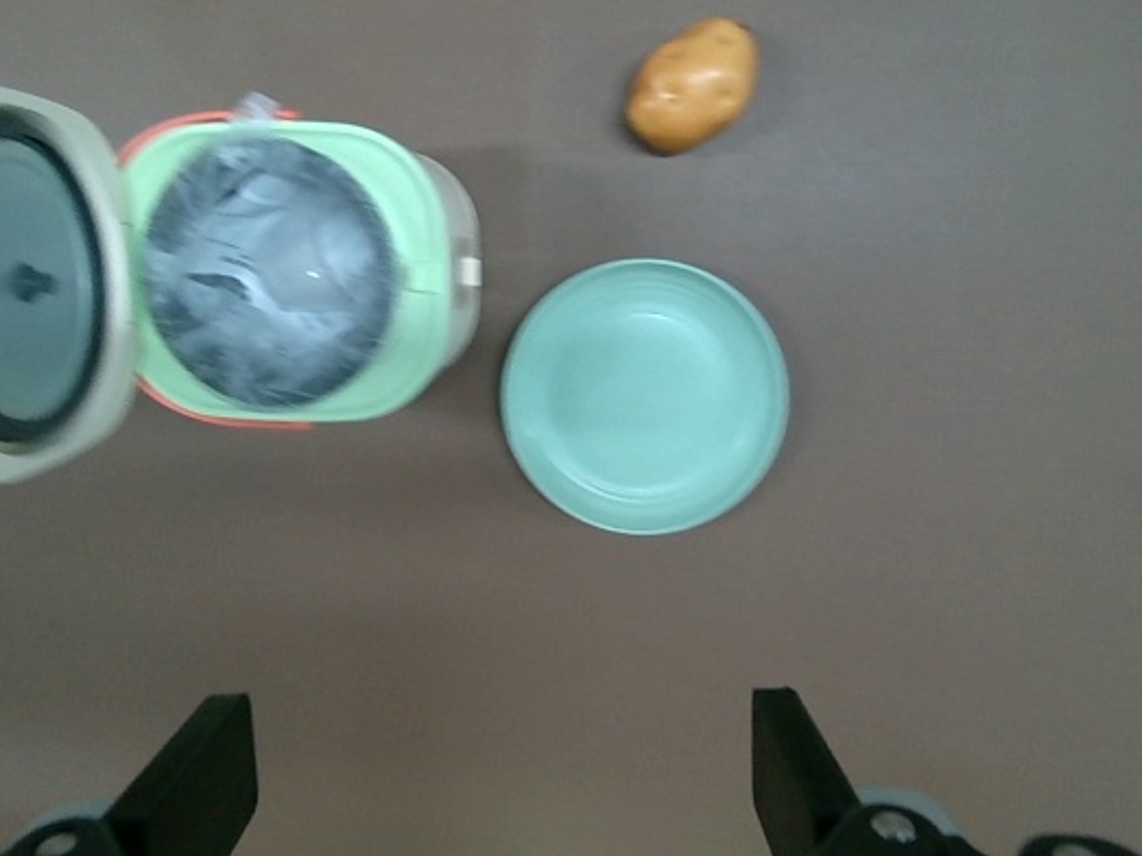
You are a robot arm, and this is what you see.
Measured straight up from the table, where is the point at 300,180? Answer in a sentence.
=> It's 18 centimeters up.
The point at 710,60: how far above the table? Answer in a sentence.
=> It's 6 centimeters up.
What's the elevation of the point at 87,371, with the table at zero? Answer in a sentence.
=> It's 21 centimeters up.
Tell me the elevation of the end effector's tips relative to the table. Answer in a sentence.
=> I'd estimate 47 centimeters.
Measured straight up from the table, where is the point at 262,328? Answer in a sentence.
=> It's 19 centimeters up.
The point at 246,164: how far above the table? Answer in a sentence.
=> It's 19 centimeters up.
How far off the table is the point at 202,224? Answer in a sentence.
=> It's 19 centimeters up.
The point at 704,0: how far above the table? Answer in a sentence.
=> It's 0 centimeters up.
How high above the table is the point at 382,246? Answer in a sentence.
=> It's 18 centimeters up.
